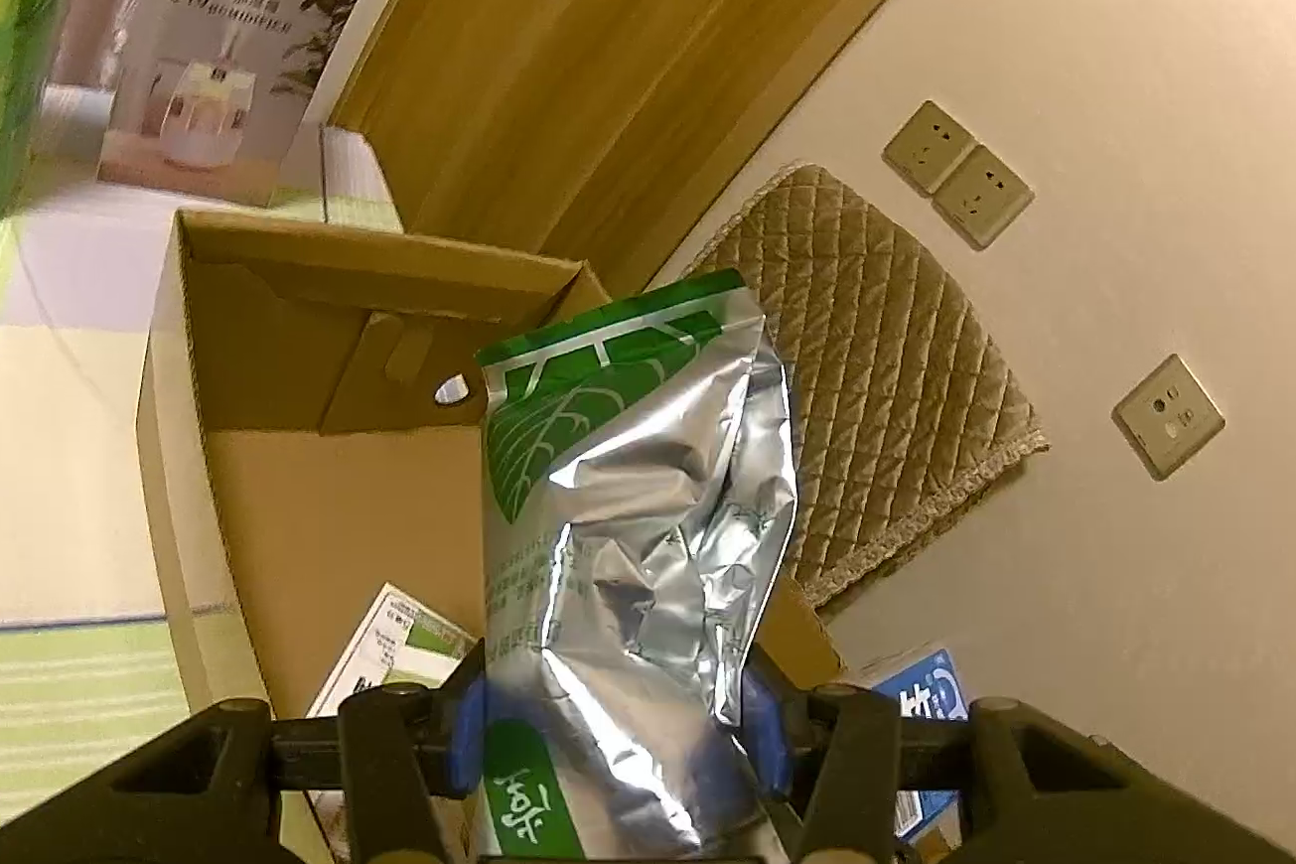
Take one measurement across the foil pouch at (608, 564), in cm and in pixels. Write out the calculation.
Actual size ≈ 5.5 cm
Edges: (486, 566), (780, 563)
Size in the image = sqrt((780 - 486)^2 + (566 - 563)^2) = 294 px
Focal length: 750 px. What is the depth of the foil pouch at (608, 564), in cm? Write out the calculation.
Depth = focal length * actual size / size in the image = 750 * 5.5 / 294 = 14.0 cm
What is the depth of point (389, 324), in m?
0.334
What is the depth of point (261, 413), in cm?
33.9
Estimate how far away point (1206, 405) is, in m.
0.527
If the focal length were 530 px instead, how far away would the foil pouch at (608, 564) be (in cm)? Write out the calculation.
Depth = focal length * actual size / size in the image = 530 * 5.5 / 294 = 9.9 cm
